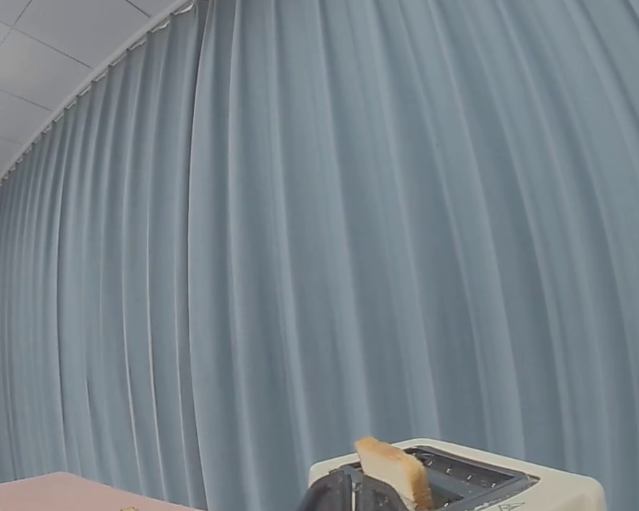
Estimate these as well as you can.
(1) i need the depth for the bread at x=389, y=468
Roughly is fine.
Solution: 22 cm.
(2) i need the depth for pixel x=350, y=105
Roughly is fine.
Solution: 120 cm.
(3) i need the depth for pixel x=55, y=380
Roughly is fine.
Solution: 191 cm.
(4) i need the depth for pixel x=546, y=371
Roughly is fine.
Solution: 77 cm.
(5) i need the depth for pixel x=616, y=255
Roughly is fine.
Solution: 74 cm.
